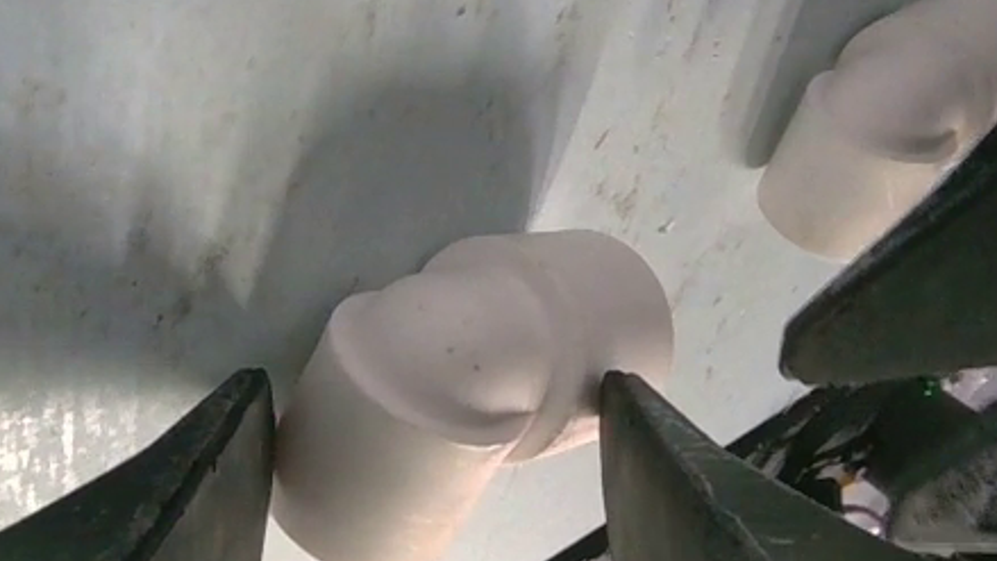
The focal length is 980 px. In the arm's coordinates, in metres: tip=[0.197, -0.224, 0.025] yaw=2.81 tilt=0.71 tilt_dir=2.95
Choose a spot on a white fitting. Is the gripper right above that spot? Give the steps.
White fitting: at (446, 387)
Where the gripper would land: (440, 390)
Error right in the image ≈ -0.005 m
Error up in the image ≈ 0.012 m
Image right, in the arm's axes = (cos(yaw), sin(yaw)) = (cos(2.81), sin(2.81)) = (-0.946, 0.326)
Image up, in the arm's axes = (-sin(yaw), cos(yaw)) = (-0.326, -0.946)
Move = error right × image right + error up × image up = -0.005 × (-0.946, 0.326) + 0.012 × (-0.326, -0.946) = (0.001, -0.013) m
Target = tip + move = (0.197, -0.224) + (0.001, -0.013) = (0.198, -0.237) m
Length of the move = √(0.001² + (-0.013)²) = 0.013 m
Lined up (within 0.02 m)? 0.013 < 0.02, so yes
